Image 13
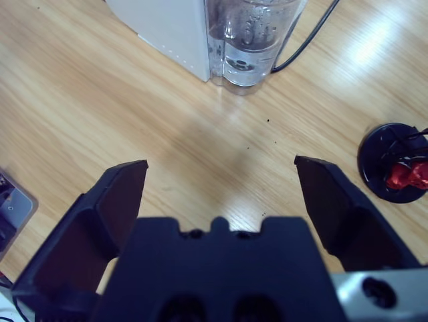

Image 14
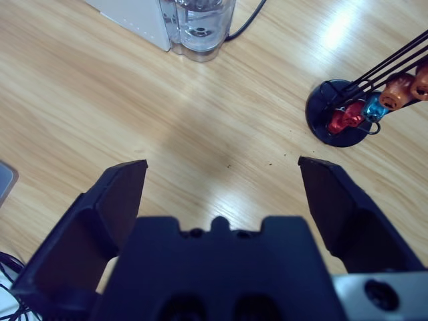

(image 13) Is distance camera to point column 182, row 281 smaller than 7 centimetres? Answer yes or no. yes
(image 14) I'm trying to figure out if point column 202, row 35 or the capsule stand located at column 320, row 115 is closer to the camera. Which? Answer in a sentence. Point column 202, row 35 is closer to the camera.
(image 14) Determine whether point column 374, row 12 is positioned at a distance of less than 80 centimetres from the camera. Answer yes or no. yes
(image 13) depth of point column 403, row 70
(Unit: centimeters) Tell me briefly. 28.8 centimetres, roughly.
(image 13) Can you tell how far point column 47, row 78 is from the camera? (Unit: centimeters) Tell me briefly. About 28.3 centimetres from the camera.
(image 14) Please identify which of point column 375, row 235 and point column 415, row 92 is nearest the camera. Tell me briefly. Point column 375, row 235.
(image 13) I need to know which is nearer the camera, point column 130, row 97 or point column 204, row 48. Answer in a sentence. Pretty sure it's point column 204, row 48.
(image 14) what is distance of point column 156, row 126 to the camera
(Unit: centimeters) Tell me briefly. 30.2 centimetres, roughly.
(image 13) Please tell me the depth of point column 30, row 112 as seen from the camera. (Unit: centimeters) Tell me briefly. 27.8 centimetres, roughly.
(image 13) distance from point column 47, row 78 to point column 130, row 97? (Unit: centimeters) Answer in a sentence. It's about 12.7 centimetres.
